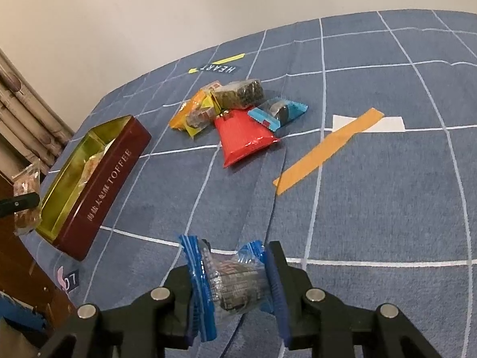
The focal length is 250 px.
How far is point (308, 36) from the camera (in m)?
0.384
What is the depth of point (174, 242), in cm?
23.2
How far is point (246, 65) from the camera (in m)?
0.406
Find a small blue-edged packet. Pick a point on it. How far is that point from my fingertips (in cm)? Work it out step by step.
Where the fingertips would meet: pixel (238, 249), depth ≈ 12.9 cm
Small blue-edged packet: pixel (273, 112), depth ≈ 24.6 cm
Forward = object depth - fingertip depth = 24.6 - 12.9 = 11.7 cm
Right of the fingertips ≈ 3.7 cm
Down from the fingertips ≈ -10.7 cm
Straight-line distance = √(forward² + right² + down²) = √(11.7² + 3.7² + (-10.7)²) = 16.3 cm
